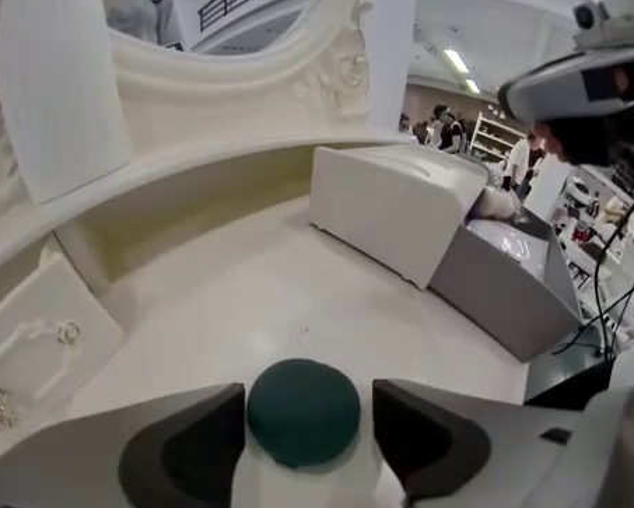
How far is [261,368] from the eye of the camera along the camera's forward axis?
0.352ft

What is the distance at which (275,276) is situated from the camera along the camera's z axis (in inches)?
6.68

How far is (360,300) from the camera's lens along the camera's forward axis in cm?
15.9

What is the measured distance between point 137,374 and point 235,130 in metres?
0.291

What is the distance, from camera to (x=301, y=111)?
0.324 meters

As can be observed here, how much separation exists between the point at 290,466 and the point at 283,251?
0.165m

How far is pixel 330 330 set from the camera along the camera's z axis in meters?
0.134

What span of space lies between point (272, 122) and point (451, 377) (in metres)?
0.365

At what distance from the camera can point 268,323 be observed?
133mm

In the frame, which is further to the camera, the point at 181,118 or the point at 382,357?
the point at 181,118

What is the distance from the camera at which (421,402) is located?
2.21 inches

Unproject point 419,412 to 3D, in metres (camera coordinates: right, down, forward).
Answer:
(0.033, 0.048, 0.052)

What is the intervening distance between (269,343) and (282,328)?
14 millimetres

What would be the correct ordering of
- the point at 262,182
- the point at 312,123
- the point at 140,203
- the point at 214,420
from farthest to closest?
the point at 312,123 → the point at 262,182 → the point at 140,203 → the point at 214,420

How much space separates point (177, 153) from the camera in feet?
0.491

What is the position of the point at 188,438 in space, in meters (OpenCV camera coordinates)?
(-0.034, 0.049, 0.038)

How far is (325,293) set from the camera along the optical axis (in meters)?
0.160

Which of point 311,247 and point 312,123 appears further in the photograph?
point 312,123

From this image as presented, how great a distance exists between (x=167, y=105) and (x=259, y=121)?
0.424 feet

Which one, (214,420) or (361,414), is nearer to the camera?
(214,420)

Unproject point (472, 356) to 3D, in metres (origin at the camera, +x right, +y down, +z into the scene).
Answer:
(0.116, 0.071, 0.126)

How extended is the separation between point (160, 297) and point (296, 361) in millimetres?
121

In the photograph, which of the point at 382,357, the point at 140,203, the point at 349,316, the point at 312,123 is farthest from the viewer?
the point at 312,123
